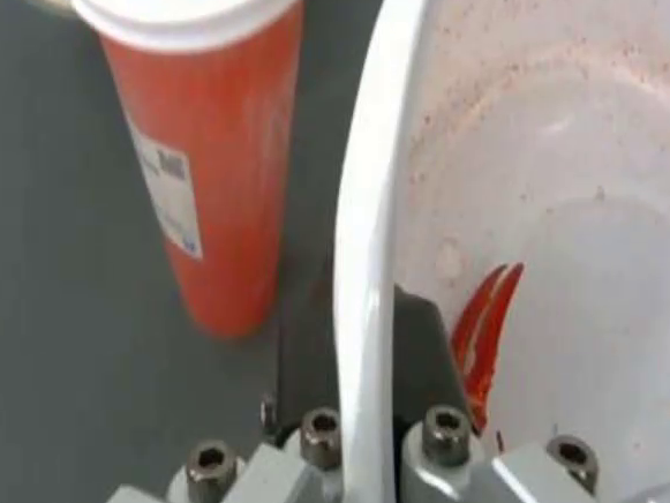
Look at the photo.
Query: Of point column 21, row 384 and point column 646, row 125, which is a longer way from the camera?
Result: point column 21, row 384
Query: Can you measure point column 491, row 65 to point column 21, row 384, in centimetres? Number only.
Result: 27.6
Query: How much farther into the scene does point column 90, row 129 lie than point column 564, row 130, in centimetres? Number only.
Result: 20.2
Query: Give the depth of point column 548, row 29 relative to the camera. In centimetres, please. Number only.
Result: 17.0
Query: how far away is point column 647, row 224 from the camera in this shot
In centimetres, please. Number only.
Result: 18.1
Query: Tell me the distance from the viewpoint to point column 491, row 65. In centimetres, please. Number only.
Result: 16.6
